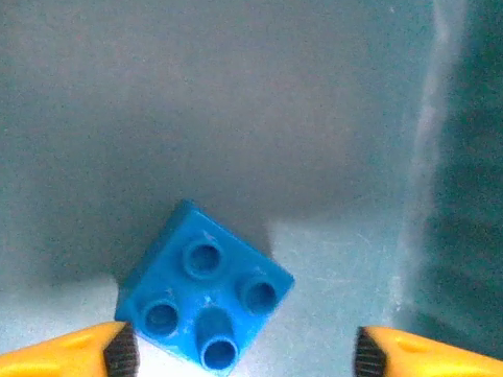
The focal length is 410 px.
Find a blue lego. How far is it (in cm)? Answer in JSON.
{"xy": [201, 292], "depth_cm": 9.5}
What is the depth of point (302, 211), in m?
0.12
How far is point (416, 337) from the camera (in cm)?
8.2
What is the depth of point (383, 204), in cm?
12.6
